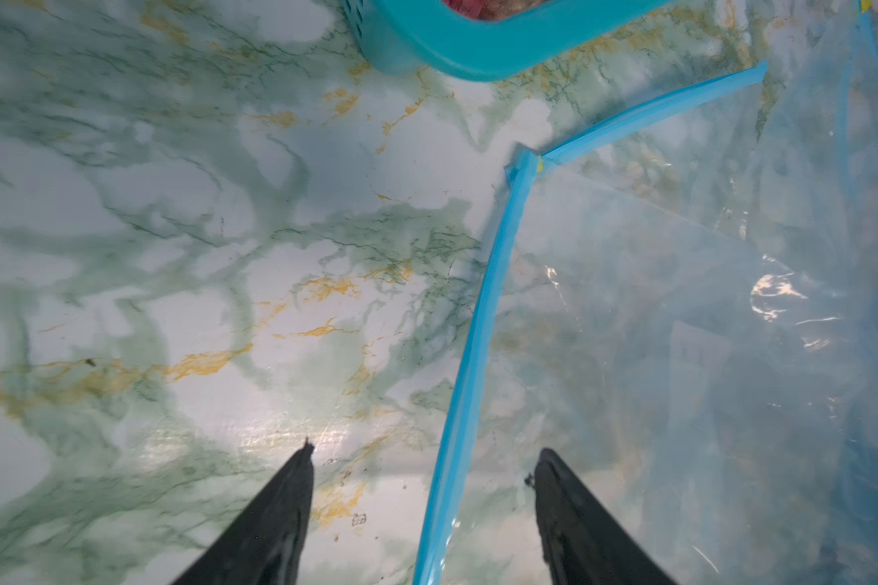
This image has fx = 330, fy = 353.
Query: In tool terms, how much left/right and up/down until the tool tip points at the teal basket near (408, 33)? Round it.
Result: Left 0 inches, then up 4 inches.
Query: Would a 3 inches advance of the TCP along its approach vector fall short of the teal basket?
Result: Nope.
